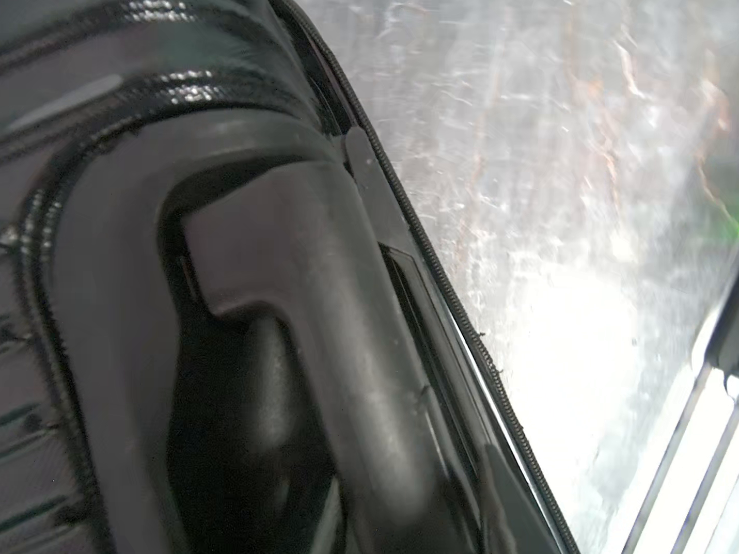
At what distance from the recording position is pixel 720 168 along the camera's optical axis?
21.8cm

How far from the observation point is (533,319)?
0.244 m

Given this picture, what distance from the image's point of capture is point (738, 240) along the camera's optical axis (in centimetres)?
21.5

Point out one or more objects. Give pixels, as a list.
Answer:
- moulded black recessed handle (339,322)
- thin black zipper track (449,291)

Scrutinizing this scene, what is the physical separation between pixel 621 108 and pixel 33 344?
1.060 ft

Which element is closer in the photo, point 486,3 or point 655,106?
point 655,106

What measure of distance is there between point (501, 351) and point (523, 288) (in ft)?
0.155

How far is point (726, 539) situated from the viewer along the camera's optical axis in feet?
0.717

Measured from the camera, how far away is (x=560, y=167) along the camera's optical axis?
24.0 centimetres

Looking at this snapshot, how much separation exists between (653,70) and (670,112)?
3.1 centimetres

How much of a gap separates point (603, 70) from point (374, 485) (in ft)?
0.966

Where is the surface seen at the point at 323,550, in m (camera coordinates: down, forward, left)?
(0.050, 0.069, 0.008)

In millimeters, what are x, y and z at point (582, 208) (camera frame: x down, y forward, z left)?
(-47, 237, -156)

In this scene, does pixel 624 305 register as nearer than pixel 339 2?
Yes

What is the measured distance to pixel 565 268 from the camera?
0.784ft

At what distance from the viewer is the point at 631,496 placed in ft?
0.759

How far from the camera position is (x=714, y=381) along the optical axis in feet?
0.720
